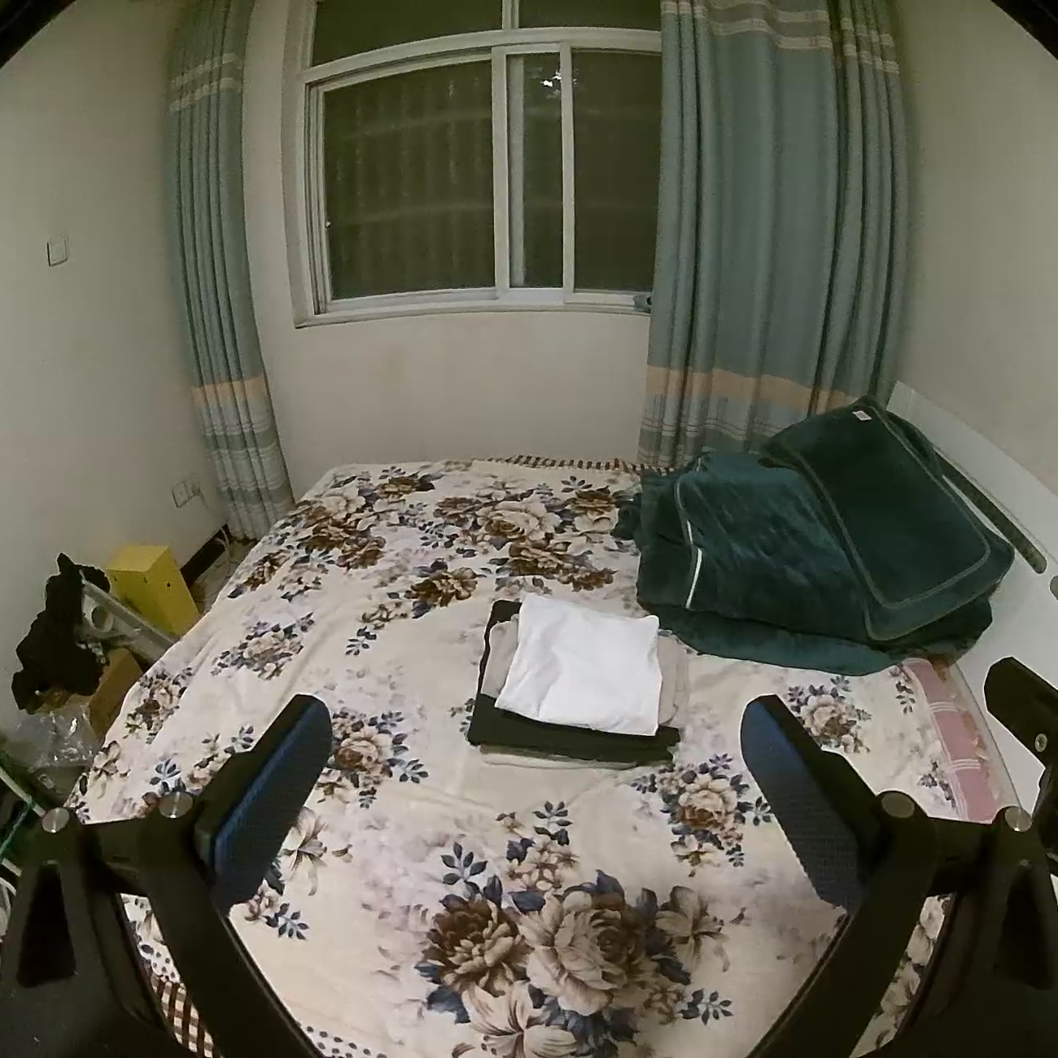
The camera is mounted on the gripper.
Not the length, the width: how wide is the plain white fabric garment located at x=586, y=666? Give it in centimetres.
21.6
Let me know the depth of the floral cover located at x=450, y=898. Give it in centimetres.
54.4
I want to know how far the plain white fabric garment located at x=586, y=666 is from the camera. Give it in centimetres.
70.5
